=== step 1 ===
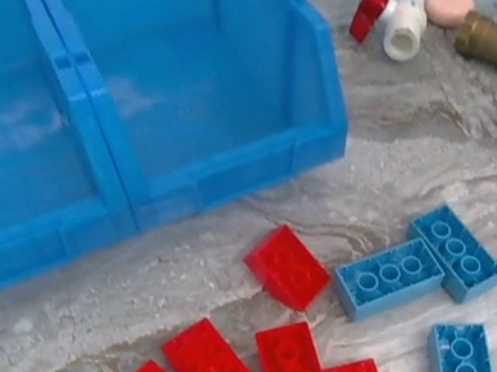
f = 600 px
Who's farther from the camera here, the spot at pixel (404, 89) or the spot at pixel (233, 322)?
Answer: The spot at pixel (404, 89).
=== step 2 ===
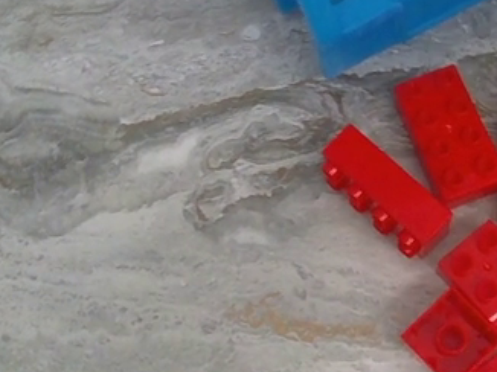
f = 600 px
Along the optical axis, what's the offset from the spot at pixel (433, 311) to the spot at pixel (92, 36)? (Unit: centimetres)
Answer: About 11.6 cm.
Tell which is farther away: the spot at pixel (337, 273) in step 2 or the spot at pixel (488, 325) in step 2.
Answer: The spot at pixel (337, 273) in step 2.
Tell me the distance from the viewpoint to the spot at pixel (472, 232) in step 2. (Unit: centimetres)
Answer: About 25.6 cm.
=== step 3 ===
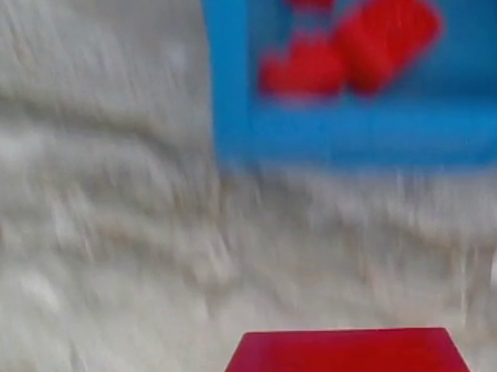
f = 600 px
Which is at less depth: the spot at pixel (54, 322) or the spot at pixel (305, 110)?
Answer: The spot at pixel (305, 110).
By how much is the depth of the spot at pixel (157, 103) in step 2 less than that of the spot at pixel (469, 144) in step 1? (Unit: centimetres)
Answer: 13.0 cm.
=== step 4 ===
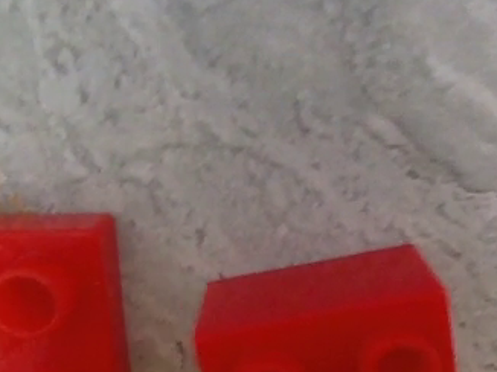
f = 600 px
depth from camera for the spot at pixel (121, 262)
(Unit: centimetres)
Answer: About 9.0 cm.
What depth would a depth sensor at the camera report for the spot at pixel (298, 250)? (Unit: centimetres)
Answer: About 8.8 cm.
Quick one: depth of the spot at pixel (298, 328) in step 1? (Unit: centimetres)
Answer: About 34.6 cm.
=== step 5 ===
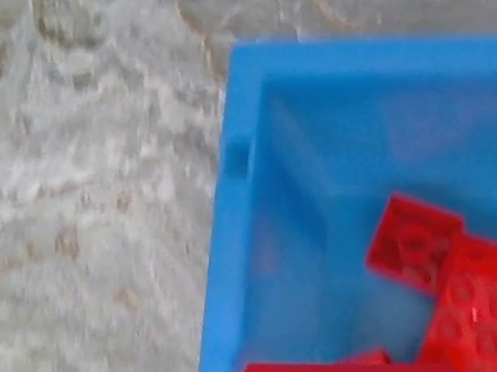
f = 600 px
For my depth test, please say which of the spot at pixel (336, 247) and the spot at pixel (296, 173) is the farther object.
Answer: The spot at pixel (336, 247).
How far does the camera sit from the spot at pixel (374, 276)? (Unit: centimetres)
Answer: About 25.5 cm.
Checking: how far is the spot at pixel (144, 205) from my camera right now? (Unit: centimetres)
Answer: About 30.2 cm.
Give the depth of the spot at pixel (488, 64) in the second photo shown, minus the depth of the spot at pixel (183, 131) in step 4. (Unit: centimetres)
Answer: 21.4 cm.
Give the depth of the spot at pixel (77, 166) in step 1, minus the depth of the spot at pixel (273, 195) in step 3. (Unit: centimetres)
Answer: 19.6 cm.
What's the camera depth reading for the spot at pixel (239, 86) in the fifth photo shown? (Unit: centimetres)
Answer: About 17.6 cm.
